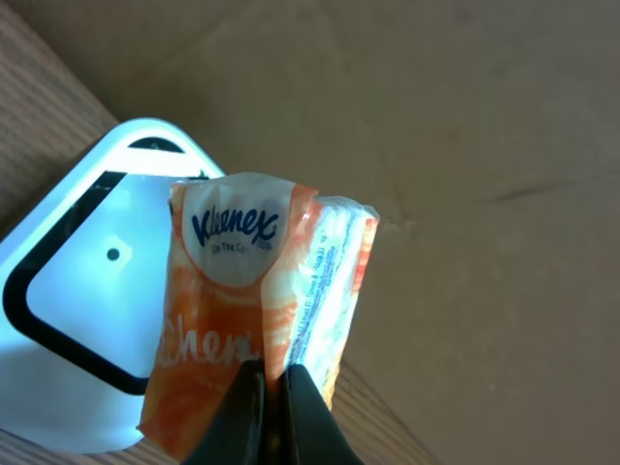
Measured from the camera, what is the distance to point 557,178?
20.4 cm

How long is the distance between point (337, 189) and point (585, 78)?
4.81 inches

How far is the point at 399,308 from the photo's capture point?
308mm

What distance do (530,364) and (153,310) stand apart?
10.90 inches

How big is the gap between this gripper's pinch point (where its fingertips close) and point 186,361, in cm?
2.3

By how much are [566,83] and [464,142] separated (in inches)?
1.77

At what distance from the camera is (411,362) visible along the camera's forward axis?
0.356 metres

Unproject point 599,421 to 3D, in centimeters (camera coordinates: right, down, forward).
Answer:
(22.4, 14.7, 34.0)

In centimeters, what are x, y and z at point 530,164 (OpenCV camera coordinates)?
(10.2, -3.2, 20.2)

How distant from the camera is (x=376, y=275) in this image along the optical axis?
0.953 feet

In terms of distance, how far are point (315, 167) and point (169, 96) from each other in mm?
89

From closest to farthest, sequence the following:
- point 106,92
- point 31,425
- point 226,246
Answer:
point 226,246, point 31,425, point 106,92

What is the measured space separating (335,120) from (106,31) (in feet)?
0.406

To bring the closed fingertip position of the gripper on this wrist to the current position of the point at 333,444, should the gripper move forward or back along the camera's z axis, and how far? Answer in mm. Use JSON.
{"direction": "back", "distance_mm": 35}

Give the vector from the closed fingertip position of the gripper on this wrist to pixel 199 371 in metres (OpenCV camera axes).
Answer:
(-0.019, -0.002, 0.002)

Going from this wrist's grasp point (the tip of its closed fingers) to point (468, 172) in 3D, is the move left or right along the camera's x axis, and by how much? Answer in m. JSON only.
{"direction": "right", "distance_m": 0.085}

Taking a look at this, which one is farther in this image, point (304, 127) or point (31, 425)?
point (304, 127)

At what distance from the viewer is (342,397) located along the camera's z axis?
361 millimetres

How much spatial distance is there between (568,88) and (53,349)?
0.215 metres

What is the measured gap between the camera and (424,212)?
0.785 ft

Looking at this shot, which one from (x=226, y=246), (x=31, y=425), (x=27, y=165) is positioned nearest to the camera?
(x=226, y=246)

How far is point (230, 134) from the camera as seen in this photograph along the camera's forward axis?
0.759 feet

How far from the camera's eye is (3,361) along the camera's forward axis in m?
0.126

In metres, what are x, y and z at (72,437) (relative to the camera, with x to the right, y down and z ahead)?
(-0.092, 0.079, 0.155)

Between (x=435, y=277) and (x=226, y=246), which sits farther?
(x=435, y=277)

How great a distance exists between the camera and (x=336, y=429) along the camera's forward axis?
6.4cm

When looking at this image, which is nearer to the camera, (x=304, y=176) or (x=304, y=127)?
(x=304, y=127)
